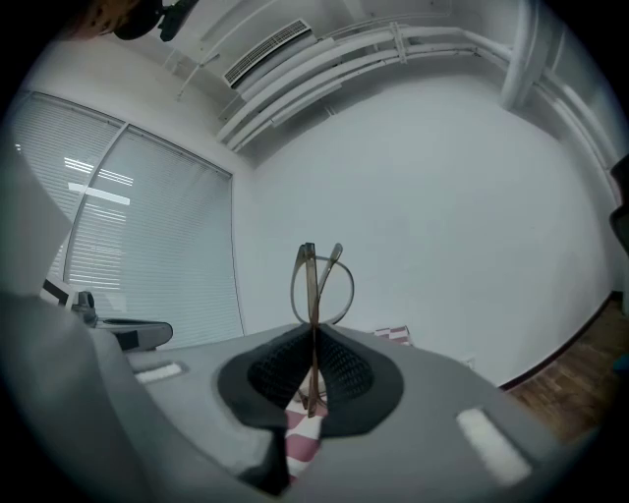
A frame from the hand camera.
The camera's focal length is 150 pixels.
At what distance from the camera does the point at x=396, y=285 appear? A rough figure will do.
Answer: Close to 78 cm.
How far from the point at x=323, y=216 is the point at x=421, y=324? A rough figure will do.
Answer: About 93 cm.
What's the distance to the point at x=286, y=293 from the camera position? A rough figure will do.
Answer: Roughly 112 cm from the viewpoint.
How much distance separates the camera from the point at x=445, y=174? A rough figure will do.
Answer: Somewhere near 69 cm.
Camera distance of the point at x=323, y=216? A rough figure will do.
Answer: Around 106 cm.
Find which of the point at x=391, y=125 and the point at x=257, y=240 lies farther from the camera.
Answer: Farther: the point at x=257, y=240
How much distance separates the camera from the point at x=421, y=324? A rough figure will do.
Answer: Estimated at 68 cm.
